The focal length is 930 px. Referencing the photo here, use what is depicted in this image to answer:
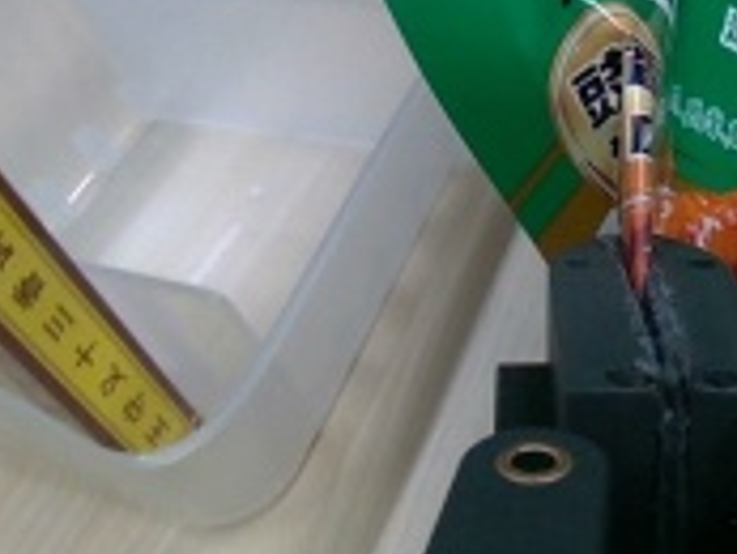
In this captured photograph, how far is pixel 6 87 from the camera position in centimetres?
31.9

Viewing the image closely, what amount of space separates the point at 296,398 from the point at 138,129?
16.8 cm

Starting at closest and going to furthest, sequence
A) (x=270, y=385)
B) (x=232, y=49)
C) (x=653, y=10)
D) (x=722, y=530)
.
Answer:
(x=722, y=530)
(x=653, y=10)
(x=270, y=385)
(x=232, y=49)

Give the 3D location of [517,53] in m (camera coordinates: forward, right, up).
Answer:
(0.129, 0.021, 0.032)

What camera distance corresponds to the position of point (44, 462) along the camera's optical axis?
0.243 m

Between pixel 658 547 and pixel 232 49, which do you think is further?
pixel 232 49

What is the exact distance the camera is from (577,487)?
0.214 ft

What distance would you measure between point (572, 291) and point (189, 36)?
247 millimetres

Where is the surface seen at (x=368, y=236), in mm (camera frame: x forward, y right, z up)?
(248, 1, 11)

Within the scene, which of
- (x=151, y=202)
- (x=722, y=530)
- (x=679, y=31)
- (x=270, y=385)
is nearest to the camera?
(x=722, y=530)

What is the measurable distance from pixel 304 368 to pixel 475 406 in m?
0.048

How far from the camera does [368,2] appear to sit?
26.9cm

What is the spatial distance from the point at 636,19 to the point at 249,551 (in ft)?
0.558

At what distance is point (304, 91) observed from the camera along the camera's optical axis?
31.3 cm

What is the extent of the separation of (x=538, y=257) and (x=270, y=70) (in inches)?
4.36

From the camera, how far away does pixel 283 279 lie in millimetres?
294

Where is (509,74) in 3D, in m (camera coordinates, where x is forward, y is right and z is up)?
(0.130, 0.020, 0.029)

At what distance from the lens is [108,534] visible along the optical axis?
0.257 metres

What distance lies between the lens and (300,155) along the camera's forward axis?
327 millimetres

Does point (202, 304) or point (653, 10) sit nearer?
point (653, 10)

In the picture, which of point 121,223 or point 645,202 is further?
point 121,223

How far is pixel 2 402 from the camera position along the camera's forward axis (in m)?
0.177
